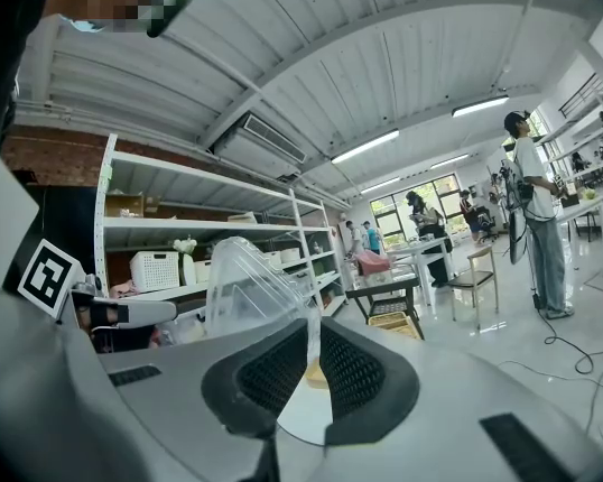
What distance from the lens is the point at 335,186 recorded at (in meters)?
4.72

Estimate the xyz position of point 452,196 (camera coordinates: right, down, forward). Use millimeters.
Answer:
(4570, -1337, 3958)

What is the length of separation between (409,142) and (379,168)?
45.38 inches

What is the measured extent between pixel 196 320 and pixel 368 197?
16.619 feet

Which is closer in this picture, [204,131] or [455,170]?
[204,131]

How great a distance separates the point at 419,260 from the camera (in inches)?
71.37

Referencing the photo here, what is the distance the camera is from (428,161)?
3.53 metres

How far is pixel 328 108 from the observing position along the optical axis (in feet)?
6.31

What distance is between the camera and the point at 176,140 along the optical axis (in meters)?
1.45

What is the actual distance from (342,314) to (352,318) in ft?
0.92

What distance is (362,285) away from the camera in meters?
1.43

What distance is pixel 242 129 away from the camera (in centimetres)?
170.4

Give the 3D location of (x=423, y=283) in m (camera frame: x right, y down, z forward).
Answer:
(1.509, 0.540, 1.796)

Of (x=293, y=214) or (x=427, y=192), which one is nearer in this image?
(x=293, y=214)

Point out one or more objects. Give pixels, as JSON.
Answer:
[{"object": "bag", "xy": [248, 275]}]

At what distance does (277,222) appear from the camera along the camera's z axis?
2.83m

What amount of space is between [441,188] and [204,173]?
5828 mm

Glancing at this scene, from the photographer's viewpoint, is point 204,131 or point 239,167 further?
point 239,167
